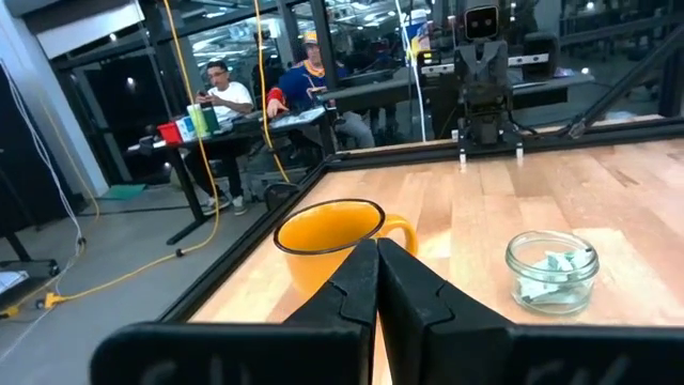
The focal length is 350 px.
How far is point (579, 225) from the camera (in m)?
0.433
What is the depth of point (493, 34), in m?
0.488
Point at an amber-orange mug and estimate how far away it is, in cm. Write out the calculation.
Pixel: (319, 234)
Endpoints: (286, 261), (398, 216)
Span in pixels = √((398 − 286)² + (261 − 216)²) = 121 px
True span ≈ 12.5 cm
Distance from the camera = focal length × true span ÷ span in pixels = 350 × 12.5 ÷ 121 = 36.2 cm
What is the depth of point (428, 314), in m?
0.063
